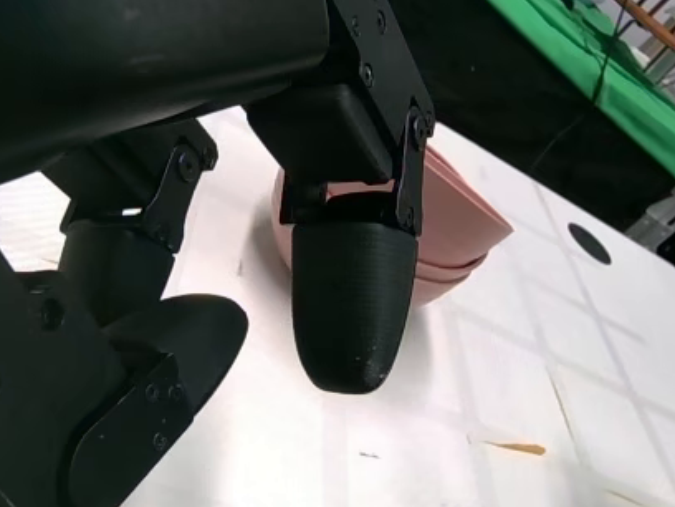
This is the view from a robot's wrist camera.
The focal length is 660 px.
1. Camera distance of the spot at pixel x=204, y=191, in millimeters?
362 millimeters
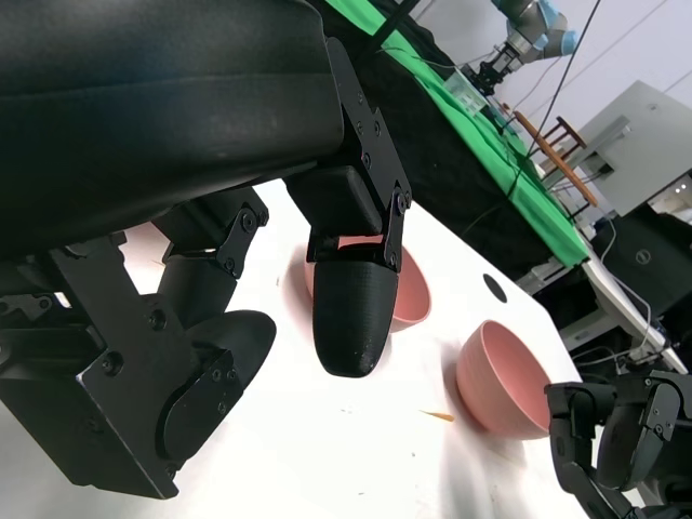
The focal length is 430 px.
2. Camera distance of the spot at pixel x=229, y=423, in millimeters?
232 millimeters
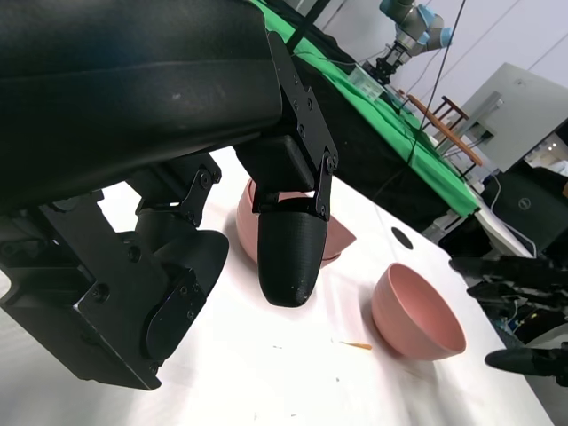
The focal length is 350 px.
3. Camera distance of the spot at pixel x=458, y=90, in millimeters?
2100 millimeters
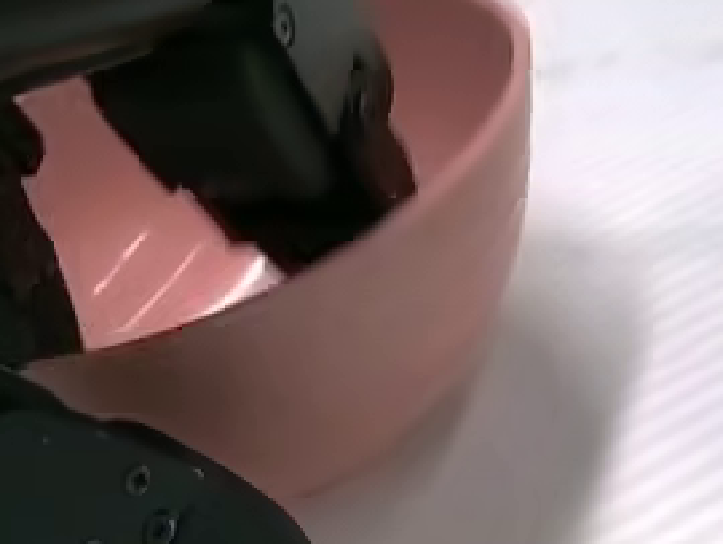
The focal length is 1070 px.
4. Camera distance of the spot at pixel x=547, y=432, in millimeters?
181 millimeters
